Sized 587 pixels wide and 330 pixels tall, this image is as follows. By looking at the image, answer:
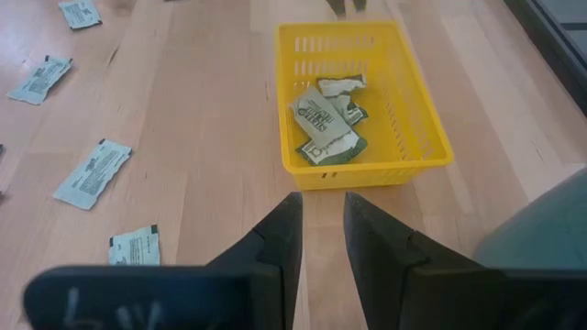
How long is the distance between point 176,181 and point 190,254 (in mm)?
62

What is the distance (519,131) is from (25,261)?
0.419 meters

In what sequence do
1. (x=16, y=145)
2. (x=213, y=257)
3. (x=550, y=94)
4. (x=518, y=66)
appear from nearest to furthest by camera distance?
(x=213, y=257) < (x=16, y=145) < (x=550, y=94) < (x=518, y=66)

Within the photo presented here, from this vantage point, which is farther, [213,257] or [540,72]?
[540,72]

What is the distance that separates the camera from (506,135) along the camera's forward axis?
276mm

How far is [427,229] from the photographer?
226mm

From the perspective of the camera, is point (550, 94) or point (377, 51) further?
point (550, 94)

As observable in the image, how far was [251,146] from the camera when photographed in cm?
26.1

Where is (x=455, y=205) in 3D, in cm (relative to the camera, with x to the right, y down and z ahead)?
(13.0, 3.3, 23.7)

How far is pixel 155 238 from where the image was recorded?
0.216 metres

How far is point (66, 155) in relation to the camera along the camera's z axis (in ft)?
0.823

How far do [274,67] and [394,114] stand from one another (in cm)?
13.5

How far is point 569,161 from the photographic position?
26.2cm

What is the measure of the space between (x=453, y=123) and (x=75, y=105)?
359 mm

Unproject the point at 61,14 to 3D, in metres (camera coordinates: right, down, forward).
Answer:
(-0.275, -0.179, 0.350)

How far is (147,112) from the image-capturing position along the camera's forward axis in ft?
0.909

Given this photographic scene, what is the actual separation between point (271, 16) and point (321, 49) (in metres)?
0.120

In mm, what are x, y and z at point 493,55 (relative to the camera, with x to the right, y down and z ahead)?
(229, -125, 335)

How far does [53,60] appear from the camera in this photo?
30.7 centimetres

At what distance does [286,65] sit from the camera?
0.924 feet

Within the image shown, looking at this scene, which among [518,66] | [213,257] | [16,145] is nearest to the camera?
[213,257]

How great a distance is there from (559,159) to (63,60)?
490mm

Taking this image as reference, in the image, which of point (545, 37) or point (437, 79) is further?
point (545, 37)
